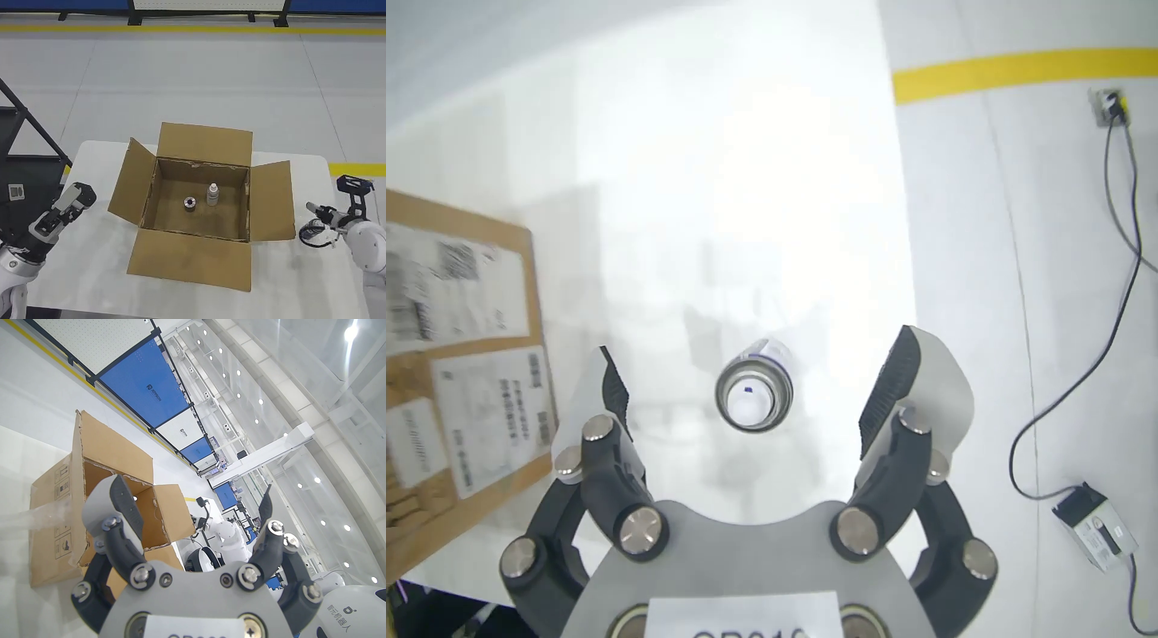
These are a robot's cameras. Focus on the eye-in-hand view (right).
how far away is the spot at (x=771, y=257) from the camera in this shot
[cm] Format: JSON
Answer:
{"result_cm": 24.2}
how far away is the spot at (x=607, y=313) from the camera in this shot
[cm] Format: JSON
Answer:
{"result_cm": 26.2}
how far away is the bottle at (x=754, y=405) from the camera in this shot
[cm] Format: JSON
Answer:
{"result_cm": 14.0}
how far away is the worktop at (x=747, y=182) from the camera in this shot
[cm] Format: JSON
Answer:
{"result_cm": 24.0}
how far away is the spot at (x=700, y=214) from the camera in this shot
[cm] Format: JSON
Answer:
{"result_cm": 24.6}
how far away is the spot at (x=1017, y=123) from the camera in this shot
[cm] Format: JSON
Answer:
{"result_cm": 68.3}
